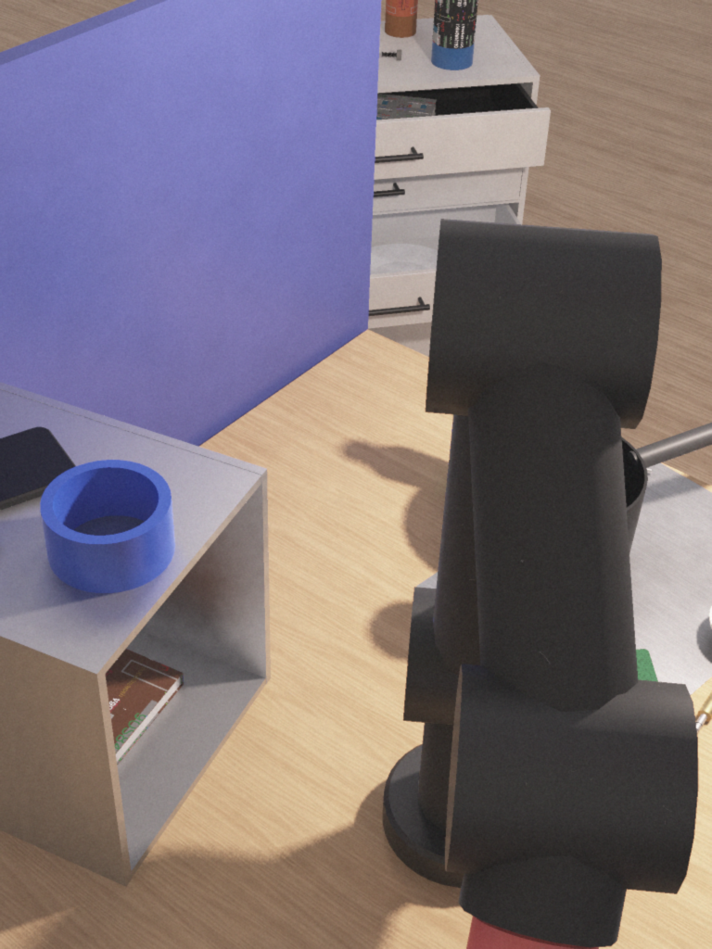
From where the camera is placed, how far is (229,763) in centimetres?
117.4

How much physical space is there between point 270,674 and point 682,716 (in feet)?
2.179

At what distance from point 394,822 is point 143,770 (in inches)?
8.78

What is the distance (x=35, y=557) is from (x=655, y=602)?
633 millimetres

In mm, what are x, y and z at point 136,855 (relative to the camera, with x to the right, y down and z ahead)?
(-176, 306, 1089)

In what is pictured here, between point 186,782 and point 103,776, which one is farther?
point 186,782

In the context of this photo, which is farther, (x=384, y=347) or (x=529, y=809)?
(x=384, y=347)

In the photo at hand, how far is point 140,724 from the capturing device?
1.174 m

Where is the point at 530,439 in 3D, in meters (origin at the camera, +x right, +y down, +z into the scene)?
(0.084, -0.017, 0.651)

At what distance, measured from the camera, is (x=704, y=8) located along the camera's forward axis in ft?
14.415

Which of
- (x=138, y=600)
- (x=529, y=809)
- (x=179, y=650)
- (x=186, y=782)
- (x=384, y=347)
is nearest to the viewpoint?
(x=529, y=809)

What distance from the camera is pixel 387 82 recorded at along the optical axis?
7.868 feet

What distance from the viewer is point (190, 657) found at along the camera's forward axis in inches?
49.44

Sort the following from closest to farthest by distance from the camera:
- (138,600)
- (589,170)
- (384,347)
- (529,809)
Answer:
(529,809) < (138,600) < (384,347) < (589,170)

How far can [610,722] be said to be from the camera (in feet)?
2.043

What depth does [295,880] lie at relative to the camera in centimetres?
108.6

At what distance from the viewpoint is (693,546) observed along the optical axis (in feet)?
4.611

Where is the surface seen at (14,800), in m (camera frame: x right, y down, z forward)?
(-0.270, 0.258, 1.074)

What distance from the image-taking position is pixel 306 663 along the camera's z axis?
1.266m

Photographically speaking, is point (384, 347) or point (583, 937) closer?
point (583, 937)

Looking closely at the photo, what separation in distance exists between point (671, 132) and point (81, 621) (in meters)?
3.099

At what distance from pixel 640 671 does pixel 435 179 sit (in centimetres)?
148.7

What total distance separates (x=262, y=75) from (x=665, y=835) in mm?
953
